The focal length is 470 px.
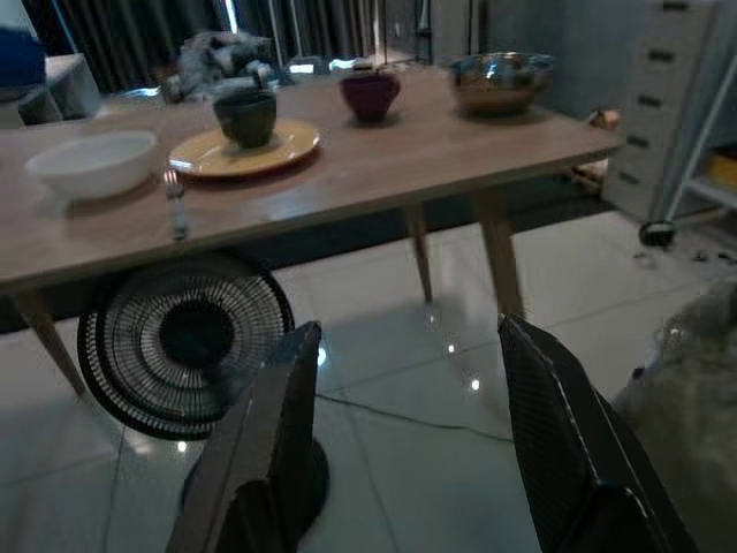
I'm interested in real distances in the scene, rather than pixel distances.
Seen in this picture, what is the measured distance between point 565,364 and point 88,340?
769mm

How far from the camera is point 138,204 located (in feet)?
1.893

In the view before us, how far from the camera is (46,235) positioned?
0.531 metres

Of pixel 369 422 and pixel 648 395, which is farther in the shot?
pixel 369 422

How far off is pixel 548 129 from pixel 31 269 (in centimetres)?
64.9

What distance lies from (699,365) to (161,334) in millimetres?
801

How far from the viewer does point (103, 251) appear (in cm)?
48.7

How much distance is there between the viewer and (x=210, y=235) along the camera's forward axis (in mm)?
497

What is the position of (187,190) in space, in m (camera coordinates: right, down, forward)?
(-0.232, -0.107, 0.601)

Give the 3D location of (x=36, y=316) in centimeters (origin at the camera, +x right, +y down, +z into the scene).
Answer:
(-73.2, 9.0, 104.2)

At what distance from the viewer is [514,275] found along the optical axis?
2.616 feet

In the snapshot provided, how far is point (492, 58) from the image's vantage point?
0.789 metres

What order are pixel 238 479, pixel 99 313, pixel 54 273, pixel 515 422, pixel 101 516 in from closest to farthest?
pixel 238 479
pixel 515 422
pixel 54 273
pixel 99 313
pixel 101 516

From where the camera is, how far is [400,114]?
0.795 meters

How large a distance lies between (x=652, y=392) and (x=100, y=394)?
2.796ft

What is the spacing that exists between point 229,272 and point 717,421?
2.341 feet

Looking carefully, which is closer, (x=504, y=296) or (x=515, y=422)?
(x=515, y=422)

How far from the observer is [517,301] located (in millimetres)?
819

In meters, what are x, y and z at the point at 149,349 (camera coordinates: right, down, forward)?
(-0.343, 0.115, 0.736)

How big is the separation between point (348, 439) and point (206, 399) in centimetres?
43.4

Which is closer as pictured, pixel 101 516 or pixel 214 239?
pixel 214 239

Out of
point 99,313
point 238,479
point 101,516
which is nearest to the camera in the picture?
point 238,479

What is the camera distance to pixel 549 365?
8.6cm
